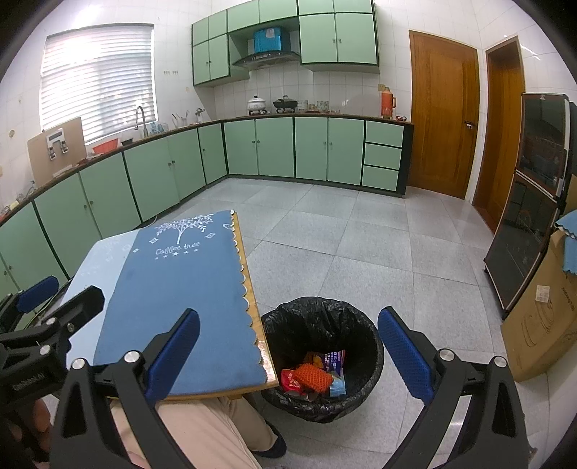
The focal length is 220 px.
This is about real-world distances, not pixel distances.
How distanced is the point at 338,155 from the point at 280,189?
0.72 metres

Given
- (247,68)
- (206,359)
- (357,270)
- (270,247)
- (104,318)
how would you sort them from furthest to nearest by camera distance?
(247,68) → (270,247) → (357,270) → (104,318) → (206,359)

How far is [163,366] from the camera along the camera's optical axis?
0.07 metres

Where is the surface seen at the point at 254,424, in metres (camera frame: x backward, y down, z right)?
(-0.358, 0.383, -0.074)

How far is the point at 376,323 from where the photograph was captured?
0.92 m

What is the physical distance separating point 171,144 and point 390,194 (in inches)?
90.03

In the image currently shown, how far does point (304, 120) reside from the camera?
2024 millimetres

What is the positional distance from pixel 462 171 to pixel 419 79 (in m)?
1.25

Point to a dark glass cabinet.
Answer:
(526, 209)

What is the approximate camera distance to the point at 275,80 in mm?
2313

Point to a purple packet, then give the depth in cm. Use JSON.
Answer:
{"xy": [334, 361], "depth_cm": 61.4}

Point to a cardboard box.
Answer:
(537, 325)

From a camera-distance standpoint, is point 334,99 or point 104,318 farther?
point 334,99

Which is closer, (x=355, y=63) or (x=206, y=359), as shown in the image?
(x=206, y=359)

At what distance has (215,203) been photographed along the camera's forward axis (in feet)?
6.90

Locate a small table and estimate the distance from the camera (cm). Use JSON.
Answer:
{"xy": [249, 285], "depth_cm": 44.9}

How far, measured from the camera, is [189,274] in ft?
1.51

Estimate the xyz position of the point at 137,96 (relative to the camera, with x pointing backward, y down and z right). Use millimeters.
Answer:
(-1615, -1686, -1702)

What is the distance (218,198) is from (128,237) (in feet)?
5.47

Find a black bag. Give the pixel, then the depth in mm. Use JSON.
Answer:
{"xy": [321, 325], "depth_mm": 631}

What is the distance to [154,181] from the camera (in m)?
1.73

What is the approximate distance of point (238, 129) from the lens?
235.3cm
